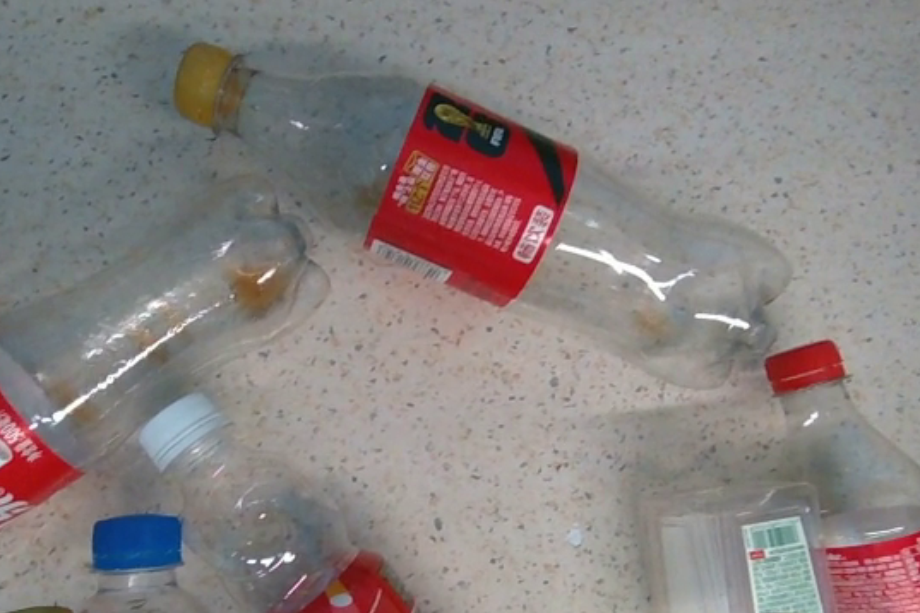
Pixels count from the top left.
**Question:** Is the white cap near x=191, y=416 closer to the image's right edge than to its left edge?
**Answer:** no

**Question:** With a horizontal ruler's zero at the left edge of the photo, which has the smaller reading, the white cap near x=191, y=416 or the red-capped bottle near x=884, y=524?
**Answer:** the white cap

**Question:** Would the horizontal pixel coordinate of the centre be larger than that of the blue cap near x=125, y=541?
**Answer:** yes

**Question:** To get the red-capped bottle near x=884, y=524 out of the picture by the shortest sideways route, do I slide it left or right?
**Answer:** right

